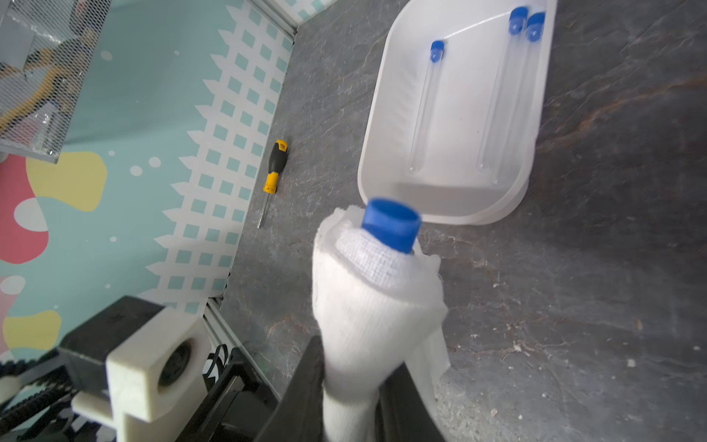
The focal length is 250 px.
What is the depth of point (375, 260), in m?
0.070
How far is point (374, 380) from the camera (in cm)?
7.6
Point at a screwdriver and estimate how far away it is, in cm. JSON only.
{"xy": [278, 155], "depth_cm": 48.2}
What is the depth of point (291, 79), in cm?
52.0
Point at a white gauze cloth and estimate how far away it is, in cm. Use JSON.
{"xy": [362, 280], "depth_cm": 6.9}
